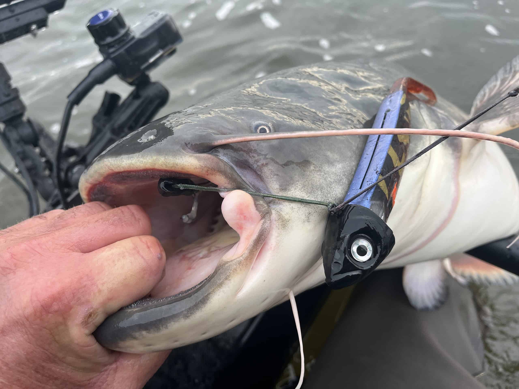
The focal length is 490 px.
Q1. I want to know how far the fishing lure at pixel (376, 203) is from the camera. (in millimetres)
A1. 402

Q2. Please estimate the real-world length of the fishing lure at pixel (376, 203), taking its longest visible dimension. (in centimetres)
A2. 18.0

